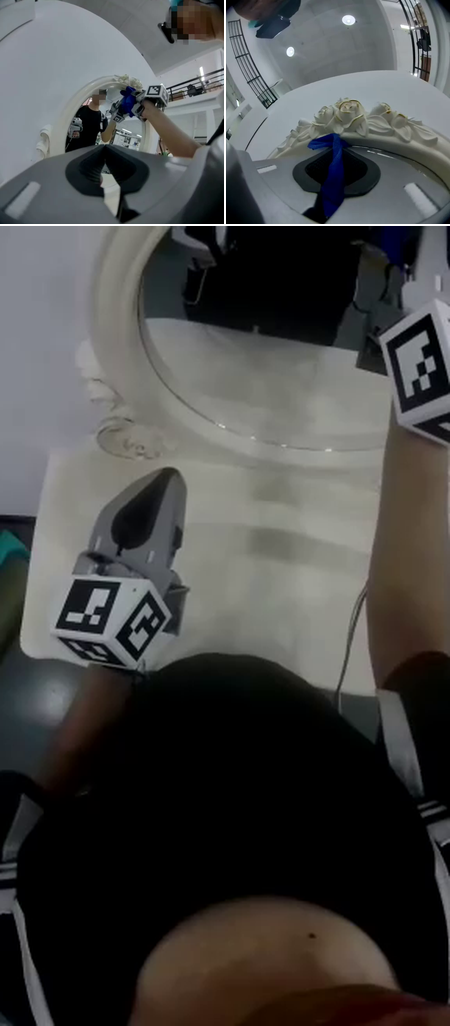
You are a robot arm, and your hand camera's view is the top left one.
the spot at pixel (152, 54)/the spot at pixel (109, 70) farther from lens:
the spot at pixel (152, 54)
the cloth at pixel (127, 102) distance from viewpoint:
0.36 m
the spot at pixel (105, 80) range from camera:
0.30 m
camera range to the spot at pixel (120, 147):
0.10 m
the spot at pixel (53, 152) distance to camera:
0.16 m
